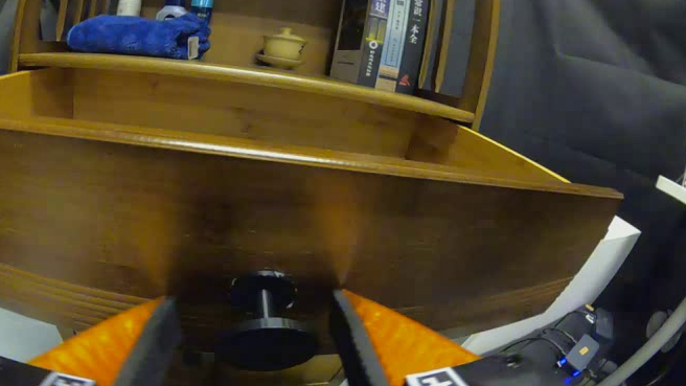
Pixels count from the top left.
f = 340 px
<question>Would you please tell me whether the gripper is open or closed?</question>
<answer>Open</answer>
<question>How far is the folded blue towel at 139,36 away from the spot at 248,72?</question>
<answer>Roughly 0.185m</answer>
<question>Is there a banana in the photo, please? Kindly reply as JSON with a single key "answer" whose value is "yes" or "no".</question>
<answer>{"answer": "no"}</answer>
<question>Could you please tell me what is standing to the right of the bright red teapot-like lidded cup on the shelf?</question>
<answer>Books, but the lidded cup is yellowish-beige, not red.</answer>
